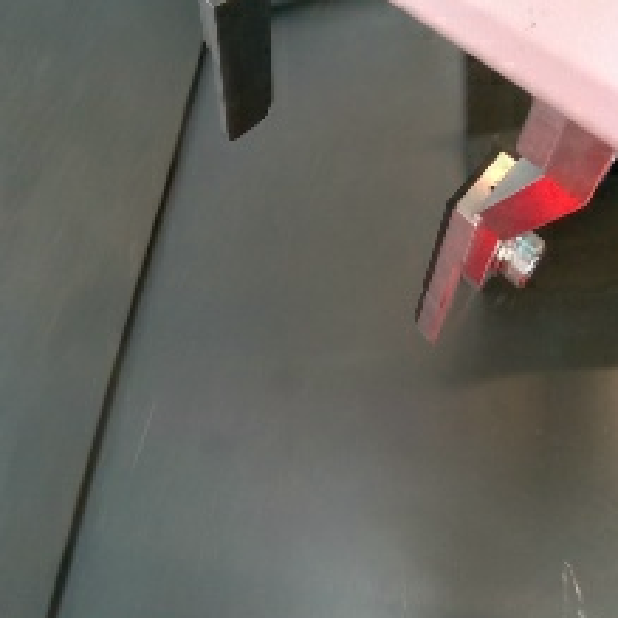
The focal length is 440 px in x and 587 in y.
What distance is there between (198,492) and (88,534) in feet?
0.21

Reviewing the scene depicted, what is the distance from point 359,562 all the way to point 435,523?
0.115 feet

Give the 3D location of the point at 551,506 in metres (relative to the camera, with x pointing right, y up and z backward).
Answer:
(0.099, -0.060, -0.181)

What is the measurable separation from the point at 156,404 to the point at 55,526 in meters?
0.07

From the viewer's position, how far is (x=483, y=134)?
255mm

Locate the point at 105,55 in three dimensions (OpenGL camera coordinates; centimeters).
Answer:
(-14.8, 13.9, -31.3)

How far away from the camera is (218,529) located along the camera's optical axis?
0.701 ft

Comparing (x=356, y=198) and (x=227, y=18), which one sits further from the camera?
(x=356, y=198)

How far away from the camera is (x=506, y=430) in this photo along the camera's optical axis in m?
0.20

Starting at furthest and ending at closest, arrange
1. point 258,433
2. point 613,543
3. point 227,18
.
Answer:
point 258,433, point 613,543, point 227,18

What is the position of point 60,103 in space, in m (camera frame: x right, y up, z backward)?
(-0.163, 0.102, -0.283)

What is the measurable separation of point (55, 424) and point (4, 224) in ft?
0.30

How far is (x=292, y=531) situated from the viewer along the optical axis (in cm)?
20.4

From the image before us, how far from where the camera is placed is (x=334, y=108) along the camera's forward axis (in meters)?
0.31

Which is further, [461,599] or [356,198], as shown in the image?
[356,198]

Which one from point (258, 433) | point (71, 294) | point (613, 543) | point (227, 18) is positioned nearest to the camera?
point (227, 18)

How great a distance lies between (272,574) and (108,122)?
0.802 feet

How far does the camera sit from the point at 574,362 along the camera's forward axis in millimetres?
201

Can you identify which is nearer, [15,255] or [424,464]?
[424,464]

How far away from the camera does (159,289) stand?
0.937ft

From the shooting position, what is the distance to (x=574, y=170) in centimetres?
9.0

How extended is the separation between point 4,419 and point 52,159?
0.12 meters

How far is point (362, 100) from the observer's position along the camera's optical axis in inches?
12.01
